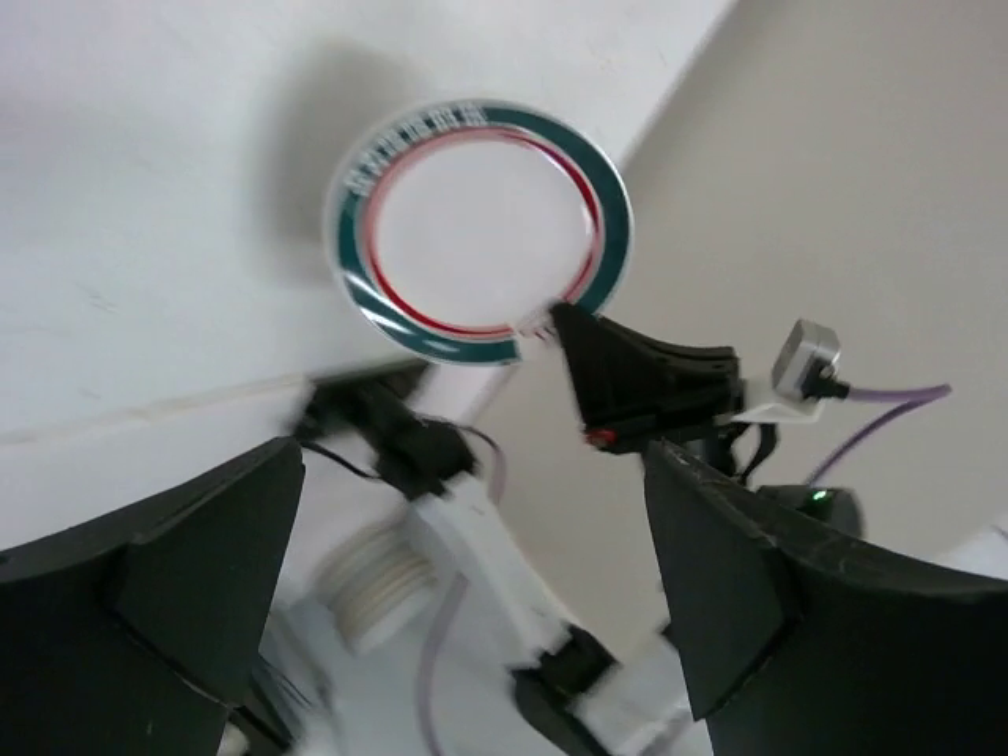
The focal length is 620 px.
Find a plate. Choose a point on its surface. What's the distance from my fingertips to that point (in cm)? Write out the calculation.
Where the fingertips would meet: pixel (469, 453), depth: about 14.9 cm
Plate: pixel (474, 213), depth: about 36.5 cm
Forward = object depth - fingertip depth = 36.5 - 14.9 = 21.6 cm
Right of the fingertips: about -0.5 cm
Down from the fingertips: about -11.8 cm
Distance = sqrt(forward^2 + right^2 + down^2) = sqrt(21.6^2 + (-0.5)^2 + (-11.8)^2) = 24.6 cm
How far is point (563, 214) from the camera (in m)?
0.364
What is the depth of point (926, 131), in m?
0.608
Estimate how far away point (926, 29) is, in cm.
59.3
